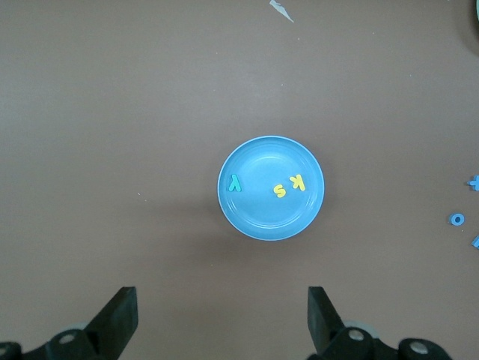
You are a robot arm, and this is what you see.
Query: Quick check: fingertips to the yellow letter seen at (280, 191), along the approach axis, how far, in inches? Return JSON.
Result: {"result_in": 15.5}
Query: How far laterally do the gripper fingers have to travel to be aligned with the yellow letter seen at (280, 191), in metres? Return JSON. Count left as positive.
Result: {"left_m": -0.083}
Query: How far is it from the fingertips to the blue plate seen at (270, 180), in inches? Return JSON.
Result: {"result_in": 15.8}
